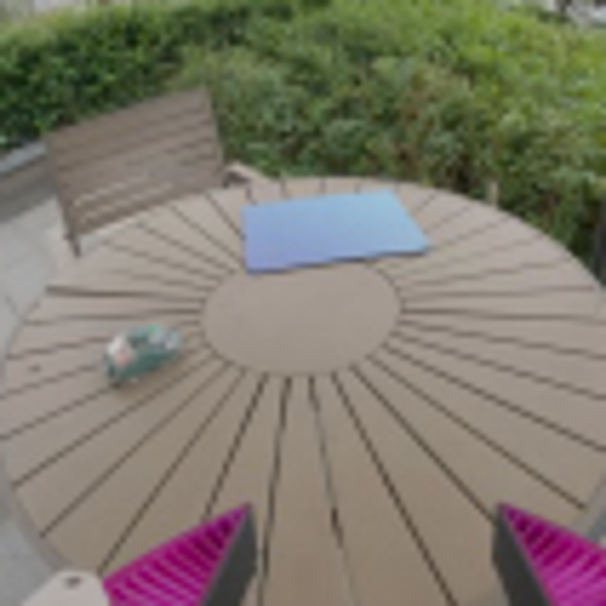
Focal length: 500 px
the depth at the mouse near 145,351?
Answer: around 0.526 metres
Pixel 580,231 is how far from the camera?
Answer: around 1.645 metres
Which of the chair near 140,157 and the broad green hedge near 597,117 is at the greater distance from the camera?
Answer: the broad green hedge
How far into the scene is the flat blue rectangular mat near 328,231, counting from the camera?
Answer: around 0.750 metres
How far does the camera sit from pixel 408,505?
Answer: around 0.376 metres
